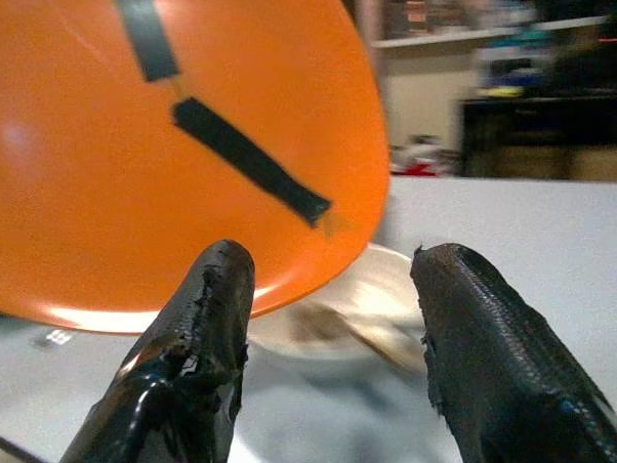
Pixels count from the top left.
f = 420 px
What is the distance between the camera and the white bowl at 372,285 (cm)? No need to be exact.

~35 centimetres

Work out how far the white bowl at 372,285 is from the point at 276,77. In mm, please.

~202 millimetres

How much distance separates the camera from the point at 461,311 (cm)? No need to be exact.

~7 centimetres

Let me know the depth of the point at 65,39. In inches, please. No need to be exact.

~7 inches

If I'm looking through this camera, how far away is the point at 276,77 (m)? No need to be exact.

~0.20 metres

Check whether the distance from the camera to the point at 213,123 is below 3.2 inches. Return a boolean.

false

